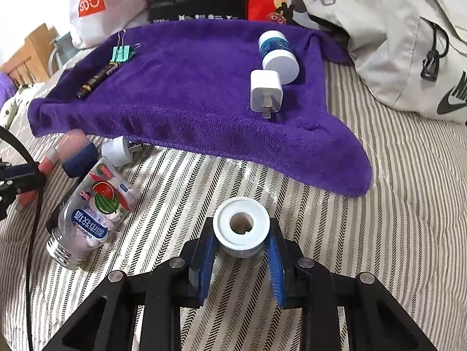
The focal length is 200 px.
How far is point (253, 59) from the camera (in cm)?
22.1
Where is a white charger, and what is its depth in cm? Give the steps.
Location: (265, 86)
Opposite edges: (250, 94), (282, 94)
Apparent size = 282 - 250 = 32 px
Physical size: about 2.6 cm
Depth = focal length * physical size / apparent size = 200 * 2.6 / 32 = 16.2 cm
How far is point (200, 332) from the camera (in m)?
0.091
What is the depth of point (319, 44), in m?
0.216
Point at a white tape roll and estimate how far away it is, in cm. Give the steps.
Location: (241, 222)
Opposite edges: (214, 217), (266, 236)
Apparent size = sqrt((266 - 214)^2 + (236 - 217)^2) = 55 px
Physical size: about 2.9 cm
Depth = focal length * physical size / apparent size = 200 * 2.9 / 55 = 10.5 cm
